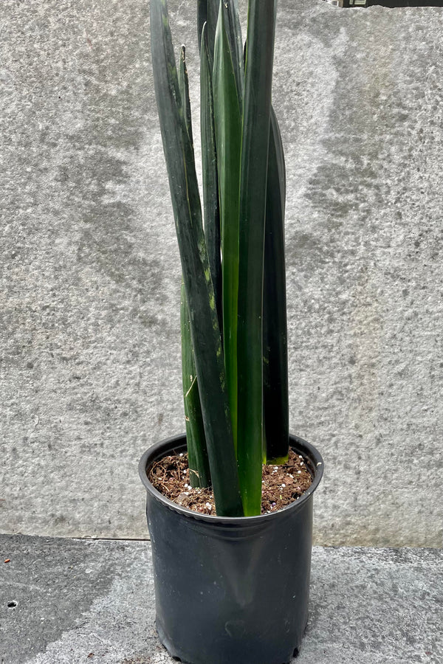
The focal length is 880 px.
the dark green leaf at pixel x=275, y=307 length estimate (millimeters)	320
object length the sansevieria leaf at pixel x=187, y=350 (millimeters)	401
